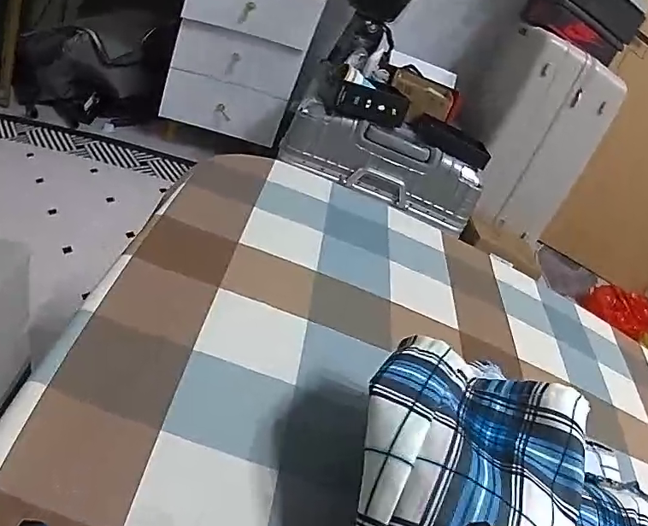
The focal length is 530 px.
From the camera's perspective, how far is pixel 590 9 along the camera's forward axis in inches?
46.91

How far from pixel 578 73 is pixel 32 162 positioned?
1.366m

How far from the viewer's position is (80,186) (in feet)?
3.759

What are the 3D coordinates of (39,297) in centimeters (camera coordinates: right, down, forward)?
(-49.3, 4.2, 83.7)

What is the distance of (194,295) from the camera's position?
0.333 metres

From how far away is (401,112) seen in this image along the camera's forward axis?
1120 millimetres

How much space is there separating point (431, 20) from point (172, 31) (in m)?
0.786

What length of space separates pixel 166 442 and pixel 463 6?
1671mm

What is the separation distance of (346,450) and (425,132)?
980 mm

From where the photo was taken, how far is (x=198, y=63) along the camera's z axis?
1.283 m

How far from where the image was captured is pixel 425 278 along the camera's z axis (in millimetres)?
468

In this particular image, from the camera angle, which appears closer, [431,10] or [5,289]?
[5,289]

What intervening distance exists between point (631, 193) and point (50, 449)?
2089 millimetres

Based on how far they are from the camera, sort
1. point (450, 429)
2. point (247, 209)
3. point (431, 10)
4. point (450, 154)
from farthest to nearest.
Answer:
point (431, 10) → point (450, 154) → point (247, 209) → point (450, 429)

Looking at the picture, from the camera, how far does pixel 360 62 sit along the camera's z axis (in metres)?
1.184

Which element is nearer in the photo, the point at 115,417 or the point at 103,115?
the point at 115,417

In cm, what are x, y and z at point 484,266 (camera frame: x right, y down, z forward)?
(16.7, -0.2, 54.1)

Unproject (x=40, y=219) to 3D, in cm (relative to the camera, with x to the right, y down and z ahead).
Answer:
(-58.2, -11.8, 100.3)

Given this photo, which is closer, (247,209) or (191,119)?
(247,209)

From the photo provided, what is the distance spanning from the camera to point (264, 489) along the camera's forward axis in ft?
0.782

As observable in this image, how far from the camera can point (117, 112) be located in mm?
1439

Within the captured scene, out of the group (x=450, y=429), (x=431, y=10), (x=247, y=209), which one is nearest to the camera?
(x=450, y=429)

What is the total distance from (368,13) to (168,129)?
0.654 meters
